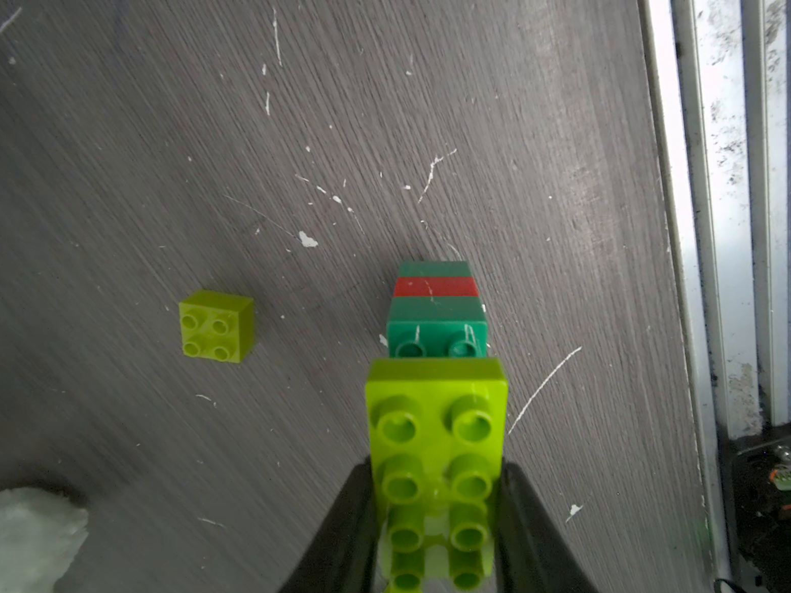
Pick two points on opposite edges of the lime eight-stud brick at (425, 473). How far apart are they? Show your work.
Actual span: about 2.8 cm
Edges: (373, 475), (499, 472)
Apparent span = sqrt((499 - 373)^2 + (475 - 472)^2) = 126 px
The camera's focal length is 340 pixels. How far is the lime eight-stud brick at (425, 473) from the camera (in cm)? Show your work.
Depth = focal length * actual span / apparent span = 340 * 2.8 / 126 = 7.6 cm
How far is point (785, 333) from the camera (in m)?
0.215
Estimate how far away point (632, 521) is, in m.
0.276
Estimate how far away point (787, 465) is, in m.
0.229
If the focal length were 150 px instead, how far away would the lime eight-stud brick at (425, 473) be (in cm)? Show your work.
Depth = focal length * actual span / apparent span = 150 * 2.8 / 126 = 3.3 cm
